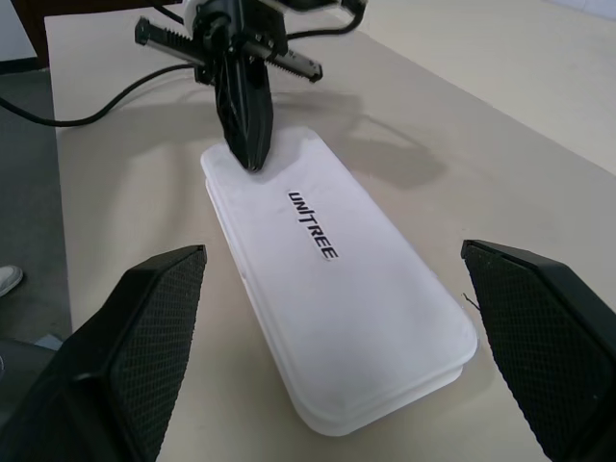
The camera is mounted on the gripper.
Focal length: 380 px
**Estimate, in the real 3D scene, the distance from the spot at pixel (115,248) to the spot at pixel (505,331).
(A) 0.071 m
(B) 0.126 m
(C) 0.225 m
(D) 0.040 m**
C

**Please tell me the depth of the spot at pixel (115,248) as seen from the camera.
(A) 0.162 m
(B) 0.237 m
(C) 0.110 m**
B

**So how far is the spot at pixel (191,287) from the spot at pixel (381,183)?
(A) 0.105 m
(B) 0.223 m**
B

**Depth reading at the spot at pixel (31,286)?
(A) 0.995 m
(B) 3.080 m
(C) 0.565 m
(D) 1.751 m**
A

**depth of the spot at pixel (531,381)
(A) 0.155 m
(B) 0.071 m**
B

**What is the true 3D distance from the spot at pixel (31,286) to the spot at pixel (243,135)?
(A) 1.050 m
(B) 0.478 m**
A

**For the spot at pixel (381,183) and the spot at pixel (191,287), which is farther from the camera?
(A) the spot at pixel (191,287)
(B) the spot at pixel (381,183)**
B

